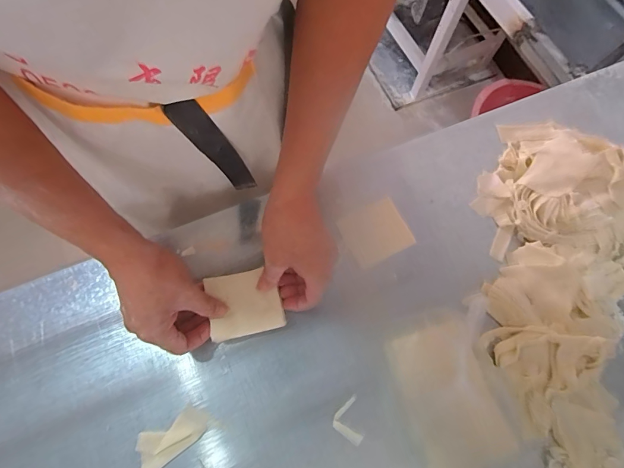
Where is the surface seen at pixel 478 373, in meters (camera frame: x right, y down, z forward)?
(0.180, 0.151, 0.401)

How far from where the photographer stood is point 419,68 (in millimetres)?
1457

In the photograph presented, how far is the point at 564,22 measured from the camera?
108.2 centimetres

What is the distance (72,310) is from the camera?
48.1 centimetres

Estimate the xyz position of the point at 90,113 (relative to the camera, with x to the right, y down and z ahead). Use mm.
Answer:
(-201, -109, 336)

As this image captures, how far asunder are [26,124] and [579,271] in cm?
63.0

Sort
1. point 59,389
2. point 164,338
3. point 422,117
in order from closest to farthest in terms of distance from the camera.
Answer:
point 164,338, point 59,389, point 422,117

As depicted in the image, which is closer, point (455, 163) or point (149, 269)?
point (149, 269)

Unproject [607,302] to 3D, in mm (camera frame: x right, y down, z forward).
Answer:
(384, 89, 482)

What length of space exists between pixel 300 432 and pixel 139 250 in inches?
10.88

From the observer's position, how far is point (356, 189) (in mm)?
533

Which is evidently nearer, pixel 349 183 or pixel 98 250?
pixel 98 250

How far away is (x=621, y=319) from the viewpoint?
19.24 inches

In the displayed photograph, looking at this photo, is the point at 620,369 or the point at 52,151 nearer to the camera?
the point at 52,151

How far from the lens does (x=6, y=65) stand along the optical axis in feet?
1.003

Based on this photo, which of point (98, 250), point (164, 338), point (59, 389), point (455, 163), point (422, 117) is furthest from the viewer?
point (422, 117)

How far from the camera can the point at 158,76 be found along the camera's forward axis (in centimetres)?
25.5

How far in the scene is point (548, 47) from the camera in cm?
92.8

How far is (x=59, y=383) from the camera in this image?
451 millimetres

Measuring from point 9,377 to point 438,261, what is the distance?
565 mm

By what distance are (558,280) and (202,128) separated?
467 mm

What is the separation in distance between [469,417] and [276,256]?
0.857 ft

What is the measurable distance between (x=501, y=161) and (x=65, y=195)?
56.2 cm
